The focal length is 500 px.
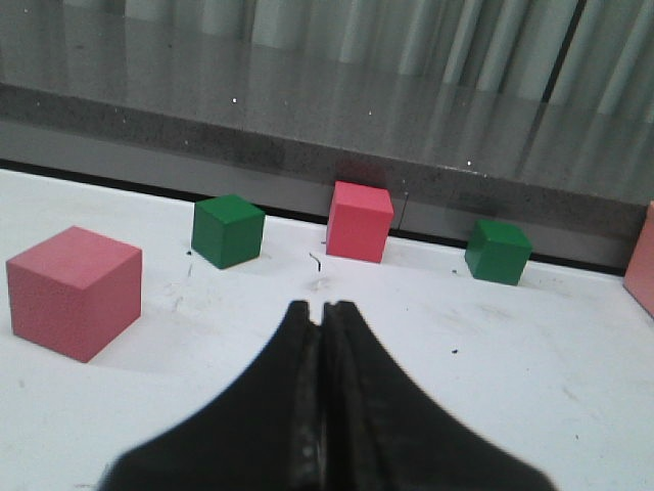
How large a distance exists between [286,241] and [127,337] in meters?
0.208

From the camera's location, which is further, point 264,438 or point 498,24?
point 498,24

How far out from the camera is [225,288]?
0.439 metres

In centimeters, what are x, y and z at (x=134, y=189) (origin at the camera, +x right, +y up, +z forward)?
(-22.4, 3.8, 58.3)

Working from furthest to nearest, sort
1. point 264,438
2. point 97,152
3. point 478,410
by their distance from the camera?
point 97,152, point 478,410, point 264,438

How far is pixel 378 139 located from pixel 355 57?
601mm

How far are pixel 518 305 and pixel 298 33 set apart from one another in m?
0.852

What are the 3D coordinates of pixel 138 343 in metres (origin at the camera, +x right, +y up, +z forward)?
(-0.136, -0.086, 0.362)

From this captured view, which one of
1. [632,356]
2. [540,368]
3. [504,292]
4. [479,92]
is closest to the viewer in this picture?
[540,368]

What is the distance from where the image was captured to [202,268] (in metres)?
0.462

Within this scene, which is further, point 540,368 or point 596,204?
point 596,204

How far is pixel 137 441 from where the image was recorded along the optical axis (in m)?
0.292

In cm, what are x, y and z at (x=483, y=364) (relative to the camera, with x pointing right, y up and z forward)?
(12.8, -11.6, 41.4)

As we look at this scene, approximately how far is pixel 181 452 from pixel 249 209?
16.61 inches

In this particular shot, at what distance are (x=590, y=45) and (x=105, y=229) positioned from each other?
1.098 m

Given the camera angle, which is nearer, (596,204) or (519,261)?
(519,261)

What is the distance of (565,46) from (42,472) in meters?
1.220

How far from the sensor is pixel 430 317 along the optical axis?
0.460 meters

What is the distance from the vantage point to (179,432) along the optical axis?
6.5 centimetres

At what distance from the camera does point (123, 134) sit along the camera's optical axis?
551 millimetres

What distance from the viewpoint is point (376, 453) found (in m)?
0.064

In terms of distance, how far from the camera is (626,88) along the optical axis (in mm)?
1170

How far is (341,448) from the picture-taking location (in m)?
0.080
